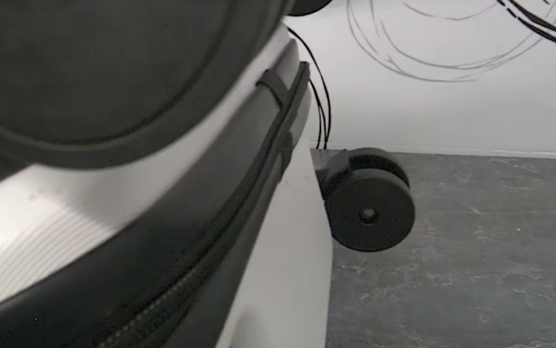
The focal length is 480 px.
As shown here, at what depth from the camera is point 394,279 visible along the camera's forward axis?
424mm

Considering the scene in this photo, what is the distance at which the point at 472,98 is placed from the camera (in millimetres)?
584

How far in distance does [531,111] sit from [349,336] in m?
0.333

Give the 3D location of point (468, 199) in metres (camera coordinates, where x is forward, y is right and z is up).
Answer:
(0.520, 0.178, -0.024)

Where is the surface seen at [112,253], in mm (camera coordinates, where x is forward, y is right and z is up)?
(98, -36, -16)

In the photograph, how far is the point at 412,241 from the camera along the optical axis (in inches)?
18.39

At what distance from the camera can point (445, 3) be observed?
0.554 meters

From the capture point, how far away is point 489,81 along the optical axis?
1.873 ft

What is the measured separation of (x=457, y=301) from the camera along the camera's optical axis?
0.396 metres

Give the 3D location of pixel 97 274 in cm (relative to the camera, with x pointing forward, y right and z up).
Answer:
(9.6, -3.9, -2.0)

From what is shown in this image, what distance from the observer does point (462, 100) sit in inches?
23.12

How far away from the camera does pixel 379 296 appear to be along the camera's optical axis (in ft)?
1.334

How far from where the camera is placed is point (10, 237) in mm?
86
